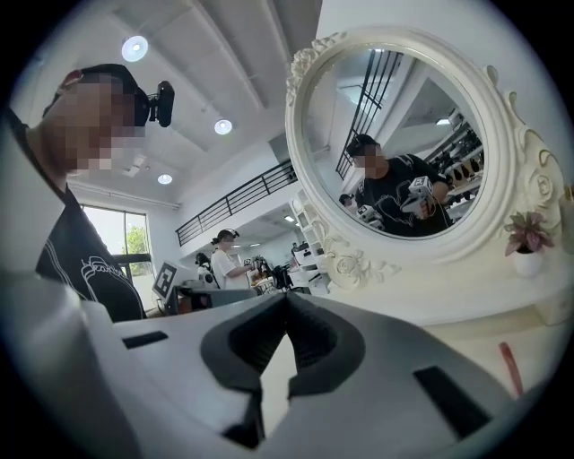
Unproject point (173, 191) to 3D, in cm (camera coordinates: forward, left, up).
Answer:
(518.2, 534.0, 168.6)

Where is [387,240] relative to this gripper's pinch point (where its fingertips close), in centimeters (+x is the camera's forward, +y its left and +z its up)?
(16.8, -24.4, 2.1)

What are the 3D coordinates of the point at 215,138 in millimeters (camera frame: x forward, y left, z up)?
(4064, 2580, 3213)

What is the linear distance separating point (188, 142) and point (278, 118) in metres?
3.30

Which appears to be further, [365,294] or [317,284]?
[317,284]

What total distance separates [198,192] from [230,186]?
1628mm

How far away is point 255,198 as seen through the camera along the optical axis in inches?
170.80

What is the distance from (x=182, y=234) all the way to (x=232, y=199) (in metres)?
3.01

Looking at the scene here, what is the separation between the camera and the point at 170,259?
442.8 cm

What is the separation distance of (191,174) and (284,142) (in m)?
4.08

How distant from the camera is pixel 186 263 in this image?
5010 mm

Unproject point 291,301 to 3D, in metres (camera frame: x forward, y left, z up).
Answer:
(0.092, -0.003, -0.055)

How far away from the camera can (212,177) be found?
479.2cm

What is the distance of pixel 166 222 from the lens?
474.6 cm

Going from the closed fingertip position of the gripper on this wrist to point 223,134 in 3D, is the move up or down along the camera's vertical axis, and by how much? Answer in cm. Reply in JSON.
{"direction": "up", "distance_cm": 302.3}

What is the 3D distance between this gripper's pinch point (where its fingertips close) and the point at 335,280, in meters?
0.37

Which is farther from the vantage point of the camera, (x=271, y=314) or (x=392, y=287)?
(x=392, y=287)

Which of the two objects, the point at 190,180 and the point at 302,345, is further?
the point at 190,180

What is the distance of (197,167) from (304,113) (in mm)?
6074

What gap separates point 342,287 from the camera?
40.1 cm

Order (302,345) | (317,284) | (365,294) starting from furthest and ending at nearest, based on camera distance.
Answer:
(317,284) > (365,294) > (302,345)

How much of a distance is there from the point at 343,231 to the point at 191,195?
6.42m

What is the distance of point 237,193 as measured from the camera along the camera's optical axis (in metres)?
4.49

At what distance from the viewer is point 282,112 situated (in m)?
3.95

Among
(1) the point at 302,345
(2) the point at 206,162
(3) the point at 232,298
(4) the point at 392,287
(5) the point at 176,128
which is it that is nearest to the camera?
(1) the point at 302,345

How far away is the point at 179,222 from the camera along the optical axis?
5.12m

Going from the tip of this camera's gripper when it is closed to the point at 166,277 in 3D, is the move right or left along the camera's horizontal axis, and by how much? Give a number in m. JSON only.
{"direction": "left", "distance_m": 0.188}
